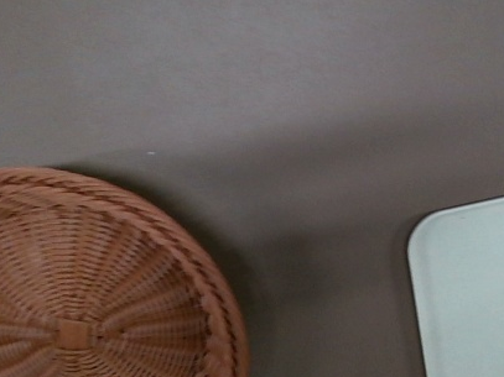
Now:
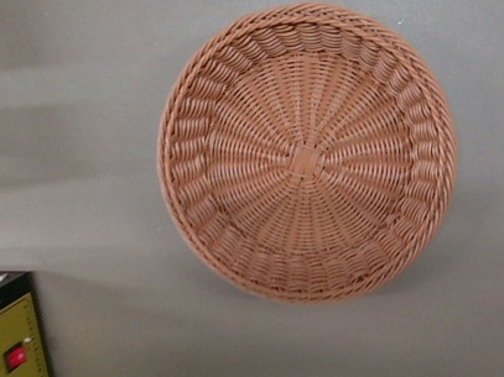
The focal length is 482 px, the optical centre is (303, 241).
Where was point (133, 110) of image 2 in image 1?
out of view
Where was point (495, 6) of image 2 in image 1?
[263, 117]
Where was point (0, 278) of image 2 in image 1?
out of view
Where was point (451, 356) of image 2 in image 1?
out of view
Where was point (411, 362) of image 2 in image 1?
out of view
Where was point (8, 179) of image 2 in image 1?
out of view
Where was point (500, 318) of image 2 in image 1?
out of view
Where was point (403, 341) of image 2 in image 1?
out of view
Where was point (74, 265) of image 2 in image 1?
out of view
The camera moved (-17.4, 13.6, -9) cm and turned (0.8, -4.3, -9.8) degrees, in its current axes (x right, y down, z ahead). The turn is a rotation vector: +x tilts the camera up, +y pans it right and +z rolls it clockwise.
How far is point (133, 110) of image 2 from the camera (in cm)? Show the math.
In image 1: out of view, so can't triangulate
Depth by eye ≈ 52.3 cm
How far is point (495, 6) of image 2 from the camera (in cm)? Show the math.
In image 1: (263, 117)
Lens distortion: small
Corrected for the turn = (263, 117) rotated by (-0.8, 4.3, 9.8) degrees = (320, 122)
Shift in x = 320 - 495 = -175 px
Pixels from centre = 320 - 303 = 17 px
Depth = (focal length · move right - pixels from centre · move ahead) / shift = (482 · (-17.4) - 17 · (-9)) / (-175) = (-8386.8 - (-153)) / (-175) = -8233.8 / (-175) = 47.1 cm
